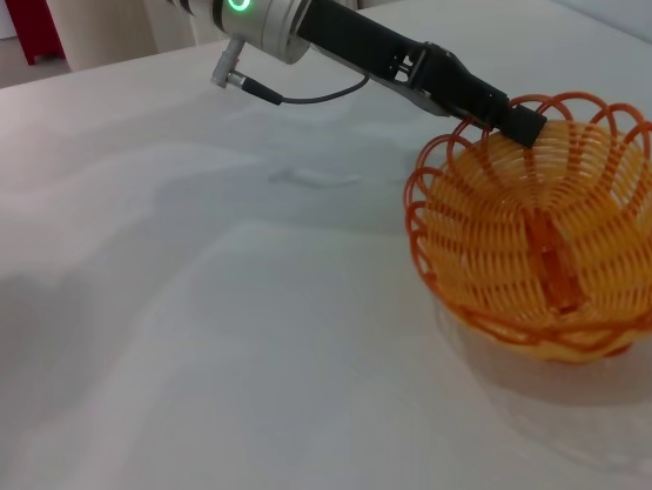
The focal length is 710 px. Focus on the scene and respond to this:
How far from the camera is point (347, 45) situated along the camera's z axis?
36.3 centimetres

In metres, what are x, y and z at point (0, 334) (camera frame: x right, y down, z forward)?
(-0.177, 0.049, 0.398)

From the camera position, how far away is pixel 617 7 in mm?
647

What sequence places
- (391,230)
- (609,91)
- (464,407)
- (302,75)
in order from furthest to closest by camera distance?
(302,75)
(609,91)
(391,230)
(464,407)

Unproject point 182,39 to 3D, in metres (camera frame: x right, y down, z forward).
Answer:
(-0.350, -0.504, 1.768)

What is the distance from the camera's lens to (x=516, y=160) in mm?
393

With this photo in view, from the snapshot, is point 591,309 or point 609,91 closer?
point 591,309

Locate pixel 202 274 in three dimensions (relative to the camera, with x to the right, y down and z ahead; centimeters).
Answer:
(-7.2, 1.7, 41.9)

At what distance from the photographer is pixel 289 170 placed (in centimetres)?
51.0

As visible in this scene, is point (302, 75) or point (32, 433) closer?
point (32, 433)

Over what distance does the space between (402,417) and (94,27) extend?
5.277 feet

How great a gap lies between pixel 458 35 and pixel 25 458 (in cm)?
54.3

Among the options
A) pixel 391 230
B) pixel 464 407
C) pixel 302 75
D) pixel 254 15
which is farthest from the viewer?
pixel 302 75

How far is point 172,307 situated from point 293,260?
2.90 inches

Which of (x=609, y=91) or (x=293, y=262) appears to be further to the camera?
(x=609, y=91)

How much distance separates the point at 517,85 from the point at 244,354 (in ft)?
1.145

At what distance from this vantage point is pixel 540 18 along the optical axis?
2.301 ft

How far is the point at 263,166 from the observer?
52.1cm

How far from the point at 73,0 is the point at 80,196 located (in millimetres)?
1303

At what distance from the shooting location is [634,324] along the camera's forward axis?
29.4 centimetres

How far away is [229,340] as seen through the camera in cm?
36.8

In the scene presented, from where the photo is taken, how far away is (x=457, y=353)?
33.7 centimetres

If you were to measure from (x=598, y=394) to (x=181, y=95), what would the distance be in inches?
18.70
